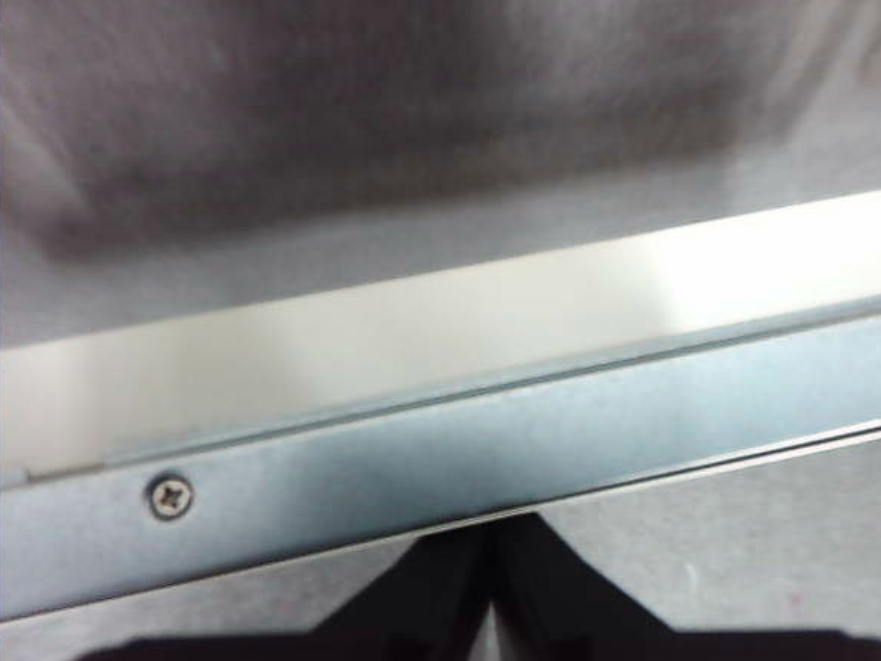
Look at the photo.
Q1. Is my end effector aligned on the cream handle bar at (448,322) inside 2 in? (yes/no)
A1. yes

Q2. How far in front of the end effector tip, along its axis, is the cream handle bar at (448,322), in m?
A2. 0.02

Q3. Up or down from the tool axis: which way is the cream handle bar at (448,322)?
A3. up

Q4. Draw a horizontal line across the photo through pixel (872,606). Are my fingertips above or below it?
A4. above

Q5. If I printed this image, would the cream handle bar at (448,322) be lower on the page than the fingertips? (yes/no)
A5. no

